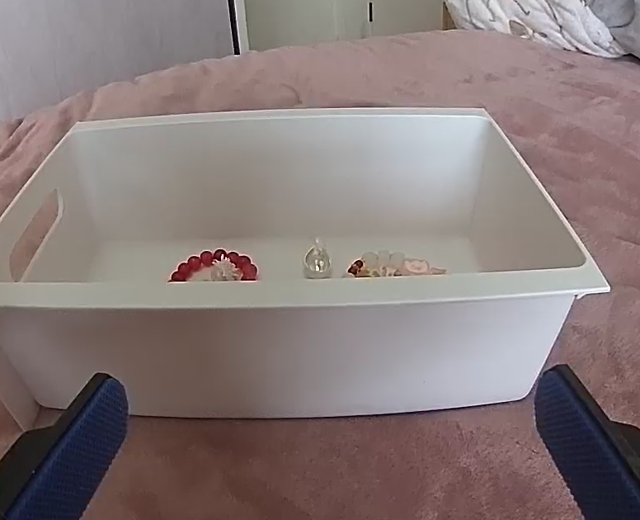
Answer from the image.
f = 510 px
**camera to the spot at pixel (x=256, y=213) distance pls
Answer in mm.**
358 mm

**What is the true 3D distance from the spot at pixel (x=256, y=213) to the spot at pixel (x=373, y=134) in mm?**
99 mm

**How much distance separates the camera from the spot at pixel (x=317, y=3) in mm?**
2346 mm

**Need depth of the spot at pixel (x=190, y=81) from the camera. Answer in mm.**
563 mm

**Tell me how far into the scene the spot at pixel (x=373, y=134) sits, measured from the camera. Answer in mm.**
324 mm

**Between the spot at pixel (x=524, y=23) and the spot at pixel (x=190, y=81), what's the distance in mm?**
598 mm

**So how far away from us is the spot at pixel (x=524, y=23) in this picture in mm?**
777 mm

**For the spot at pixel (x=6, y=78) and the spot at pixel (x=462, y=294), whose distance to the camera is larger?**
the spot at pixel (x=6, y=78)

